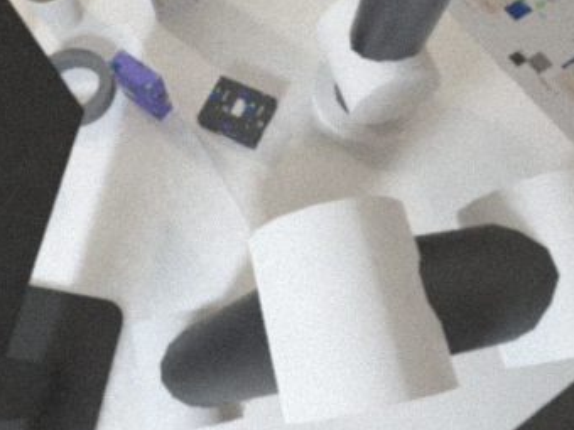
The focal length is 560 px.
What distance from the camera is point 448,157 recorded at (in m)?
0.743

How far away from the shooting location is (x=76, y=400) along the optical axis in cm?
63.5

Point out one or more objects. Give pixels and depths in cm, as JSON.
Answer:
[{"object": "box", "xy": [140, 85], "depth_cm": 67.2}]

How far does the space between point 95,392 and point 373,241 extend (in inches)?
19.30

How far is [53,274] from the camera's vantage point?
686mm

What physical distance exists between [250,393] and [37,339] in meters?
0.397

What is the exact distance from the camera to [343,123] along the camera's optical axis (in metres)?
0.716

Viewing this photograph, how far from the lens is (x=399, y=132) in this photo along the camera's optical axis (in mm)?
717

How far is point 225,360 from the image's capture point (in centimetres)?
35.1

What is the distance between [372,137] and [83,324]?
16.40 inches

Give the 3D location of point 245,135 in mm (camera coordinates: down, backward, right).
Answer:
(-102, -717, -53)

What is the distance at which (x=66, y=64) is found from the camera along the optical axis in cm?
75.8

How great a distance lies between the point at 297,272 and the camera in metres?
0.264

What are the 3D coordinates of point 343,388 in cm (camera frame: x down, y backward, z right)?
(7.4, -24.6, 2.4)
